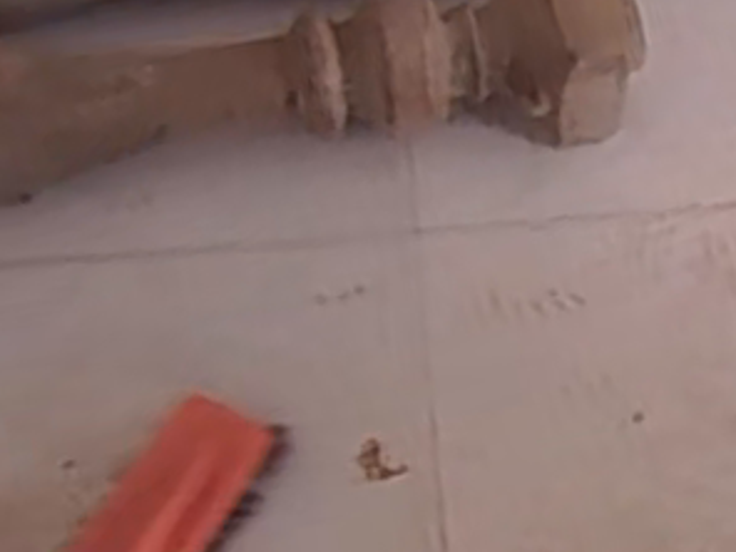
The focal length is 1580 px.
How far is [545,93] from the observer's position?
1042 millimetres

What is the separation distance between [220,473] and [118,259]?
188 mm

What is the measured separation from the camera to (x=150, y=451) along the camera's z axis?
3.183ft

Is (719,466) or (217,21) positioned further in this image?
(217,21)

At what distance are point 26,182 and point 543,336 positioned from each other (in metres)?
0.36

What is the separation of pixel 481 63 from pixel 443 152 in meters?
0.08

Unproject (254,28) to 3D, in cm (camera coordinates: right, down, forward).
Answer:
(-7.9, -17.4, 110.5)

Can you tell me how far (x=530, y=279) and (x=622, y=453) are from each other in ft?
0.44

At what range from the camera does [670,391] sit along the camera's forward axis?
1.01m

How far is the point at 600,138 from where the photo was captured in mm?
1085

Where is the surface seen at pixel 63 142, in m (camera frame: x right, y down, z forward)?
(-0.199, -0.088, 1.043)

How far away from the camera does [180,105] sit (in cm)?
104.3

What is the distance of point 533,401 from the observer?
102.0 centimetres

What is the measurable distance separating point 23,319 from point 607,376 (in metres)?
0.38

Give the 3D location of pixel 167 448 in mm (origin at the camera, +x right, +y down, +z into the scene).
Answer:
(-120, 104, 967)

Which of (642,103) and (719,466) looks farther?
(642,103)

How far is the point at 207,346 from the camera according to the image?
1.04 meters

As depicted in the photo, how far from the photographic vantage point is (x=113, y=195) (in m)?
1.08

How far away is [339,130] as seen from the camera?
1.06 metres

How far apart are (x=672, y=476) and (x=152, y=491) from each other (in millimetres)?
320
